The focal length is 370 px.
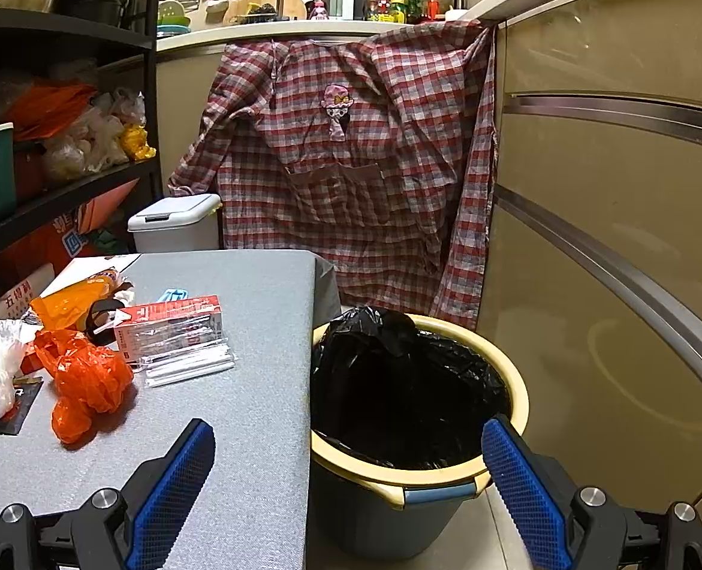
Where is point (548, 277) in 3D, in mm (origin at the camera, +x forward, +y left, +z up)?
(452, -269, 16)

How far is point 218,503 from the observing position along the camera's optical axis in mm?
213

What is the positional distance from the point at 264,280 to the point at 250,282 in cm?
2.0

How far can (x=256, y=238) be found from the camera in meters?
1.034

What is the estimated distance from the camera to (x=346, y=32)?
814mm

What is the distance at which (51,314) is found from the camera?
33.8 cm

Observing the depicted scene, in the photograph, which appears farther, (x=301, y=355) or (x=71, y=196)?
(x=71, y=196)

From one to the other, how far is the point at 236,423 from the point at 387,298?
2.495 feet

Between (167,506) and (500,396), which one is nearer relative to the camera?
(167,506)

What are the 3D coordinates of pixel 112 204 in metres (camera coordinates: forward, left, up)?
(0.771, 0.595, 0.220)

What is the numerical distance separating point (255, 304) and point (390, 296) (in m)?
0.584

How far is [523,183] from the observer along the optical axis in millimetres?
522

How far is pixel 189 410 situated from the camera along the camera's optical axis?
11.61 inches

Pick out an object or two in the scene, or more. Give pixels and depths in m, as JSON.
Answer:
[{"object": "black liner", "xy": [414, 406], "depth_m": 0.487}, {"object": "red bag", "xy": [87, 381], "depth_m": 0.241}]

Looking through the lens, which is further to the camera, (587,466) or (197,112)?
(197,112)

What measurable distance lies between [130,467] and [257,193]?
0.874m

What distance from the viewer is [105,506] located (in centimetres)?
5.5

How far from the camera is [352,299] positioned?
42.61 inches
